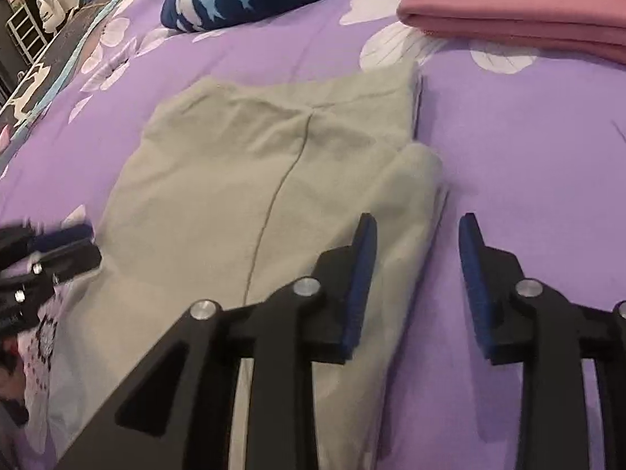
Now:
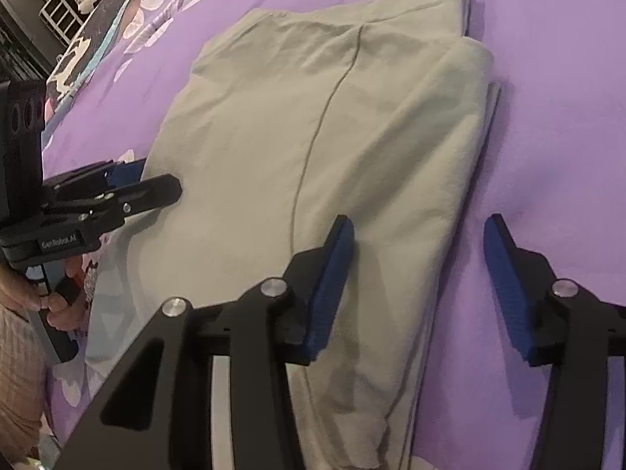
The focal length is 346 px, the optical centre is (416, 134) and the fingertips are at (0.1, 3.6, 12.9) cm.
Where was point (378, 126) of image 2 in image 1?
[325, 230]
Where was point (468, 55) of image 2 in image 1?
[416, 163]
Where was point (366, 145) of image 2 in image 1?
[312, 252]
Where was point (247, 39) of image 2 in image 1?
[196, 110]
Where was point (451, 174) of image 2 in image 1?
[397, 286]
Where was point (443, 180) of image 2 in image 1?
[389, 292]
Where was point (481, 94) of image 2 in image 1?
[428, 203]
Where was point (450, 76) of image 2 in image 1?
[398, 183]
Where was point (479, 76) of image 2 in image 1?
[427, 184]
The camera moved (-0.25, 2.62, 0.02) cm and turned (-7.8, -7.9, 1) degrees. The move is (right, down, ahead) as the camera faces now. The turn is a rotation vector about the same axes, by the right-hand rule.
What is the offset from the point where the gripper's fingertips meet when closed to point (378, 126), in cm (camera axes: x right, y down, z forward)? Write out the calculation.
In image 1: (325, 230)
Lens distortion: too large to triangulate
Depth by eye ~ 16.0 cm
Right of the camera = (x - centre x) * depth / focal length = (378 - 416) * 16.0 / 346 = -1.8 cm
Down from the camera = (y - centre y) * depth / focal length = (126 - 134) * 16.0 / 346 = -0.4 cm
From the fingertips = (right, down, depth) - fingertips = (-1.8, -0.4, 16.0) - (0.1, 3.6, 12.9) = (-1.9, -4.0, 3.1) cm
Between the fingers? no
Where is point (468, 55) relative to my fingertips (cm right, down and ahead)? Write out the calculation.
In image 1: (416, 163)
Lens distortion: small
Corrected for the turn = (416, 163) rotated by (7.8, 7.9, -1) degrees = (464, 115)
Shift in y = 115 - 55 = 60 px
Pixels from centre = 115 - 134 = -19 px
Depth = (focal length * move down - pixels from centre * move ahead) / shift = (346 * 2.62 - (-19) * 0.02) / 60 = (906.52 - (-0.38)) / 60 = 906.9 / 60 = 15.1 cm
Right of the camera = (x - centre x) * depth / focal length = (468 - 416) * 15.1 / 346 = 2.3 cm
Down from the camera = (y - centre y) * depth / focal length = (55 - 134) * 15.1 / 346 = -3.4 cm
From the fingertips = (right, down, depth) - fingertips = (2.3, -3.4, 15.1) - (0.1, 3.6, 12.9) = (2.2, -7.0, 2.2) cm
Between the fingers? no
